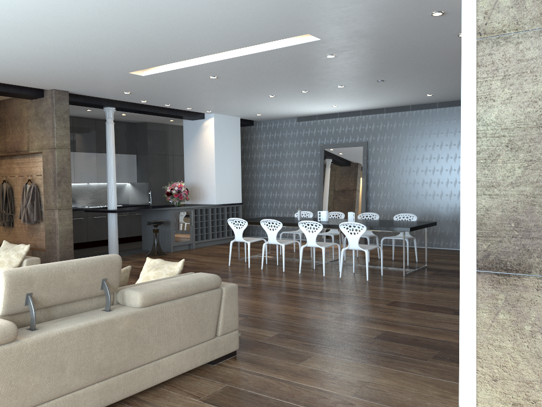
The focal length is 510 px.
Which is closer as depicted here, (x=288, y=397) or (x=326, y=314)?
(x=288, y=397)

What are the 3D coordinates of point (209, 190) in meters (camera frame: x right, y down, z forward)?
(-1.42, -0.29, 11.64)

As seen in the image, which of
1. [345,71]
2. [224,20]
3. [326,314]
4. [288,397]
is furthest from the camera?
[345,71]

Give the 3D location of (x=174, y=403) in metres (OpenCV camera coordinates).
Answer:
(-0.62, 1.28, 3.26)

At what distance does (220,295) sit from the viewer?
3.95m

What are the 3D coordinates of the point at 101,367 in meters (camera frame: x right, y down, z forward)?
(-1.03, 1.00, 3.08)

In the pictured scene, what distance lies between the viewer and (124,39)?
18.3 feet

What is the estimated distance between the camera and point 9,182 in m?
9.49

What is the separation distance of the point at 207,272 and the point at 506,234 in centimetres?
633

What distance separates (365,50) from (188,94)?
12.6 feet

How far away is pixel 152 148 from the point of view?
12921 millimetres

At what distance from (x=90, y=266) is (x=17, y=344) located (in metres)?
0.66

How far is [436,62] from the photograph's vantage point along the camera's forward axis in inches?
269

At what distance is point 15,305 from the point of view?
285 centimetres

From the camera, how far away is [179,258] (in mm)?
9693

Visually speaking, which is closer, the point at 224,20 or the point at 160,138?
the point at 224,20

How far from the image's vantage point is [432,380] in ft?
11.7

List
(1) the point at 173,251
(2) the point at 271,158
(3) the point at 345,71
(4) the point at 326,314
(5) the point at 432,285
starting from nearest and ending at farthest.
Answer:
1. (4) the point at 326,314
2. (5) the point at 432,285
3. (3) the point at 345,71
4. (1) the point at 173,251
5. (2) the point at 271,158

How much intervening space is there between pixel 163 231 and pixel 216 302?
695cm

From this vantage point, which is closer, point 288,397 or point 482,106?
point 482,106

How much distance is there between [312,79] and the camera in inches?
308

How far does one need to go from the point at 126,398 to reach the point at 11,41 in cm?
423

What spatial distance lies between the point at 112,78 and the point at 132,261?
11.3ft
